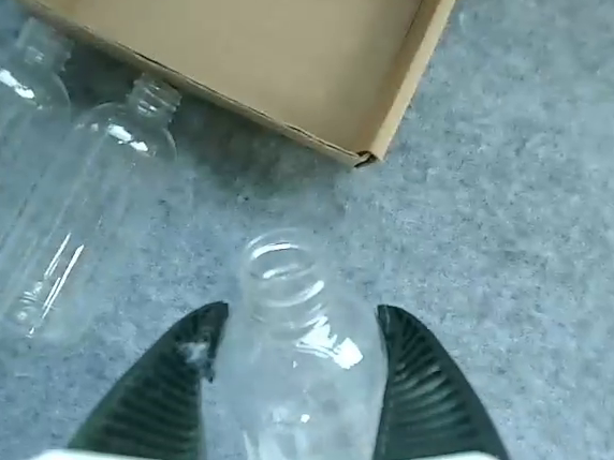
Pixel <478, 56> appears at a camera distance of 225mm.
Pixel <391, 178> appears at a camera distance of 224mm.
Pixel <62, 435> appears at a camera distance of 218mm.
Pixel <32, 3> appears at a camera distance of 178mm.
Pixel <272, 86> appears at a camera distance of 219mm.
